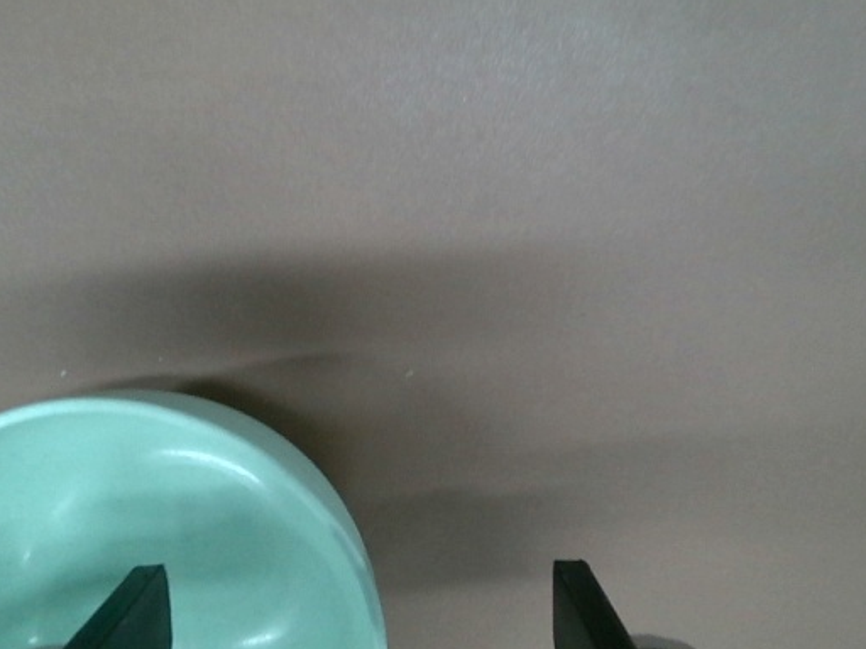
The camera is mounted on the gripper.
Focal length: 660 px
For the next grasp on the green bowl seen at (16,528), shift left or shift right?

left

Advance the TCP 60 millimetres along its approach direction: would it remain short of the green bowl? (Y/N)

N

